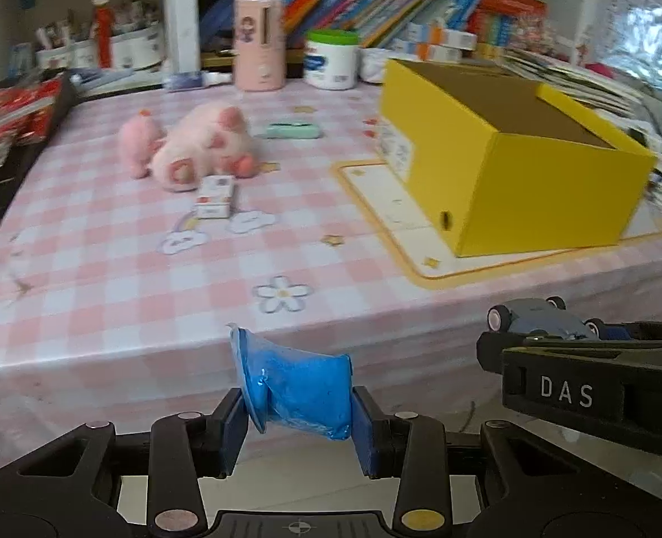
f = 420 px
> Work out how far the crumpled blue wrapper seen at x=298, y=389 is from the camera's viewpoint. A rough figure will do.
14 centimetres
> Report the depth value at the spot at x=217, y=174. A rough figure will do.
41 centimetres
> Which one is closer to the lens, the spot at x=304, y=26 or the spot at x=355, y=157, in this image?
the spot at x=355, y=157
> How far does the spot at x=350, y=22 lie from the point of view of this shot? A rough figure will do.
79 centimetres
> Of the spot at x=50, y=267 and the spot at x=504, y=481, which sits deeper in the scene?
the spot at x=50, y=267
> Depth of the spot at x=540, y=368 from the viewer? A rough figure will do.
11 centimetres
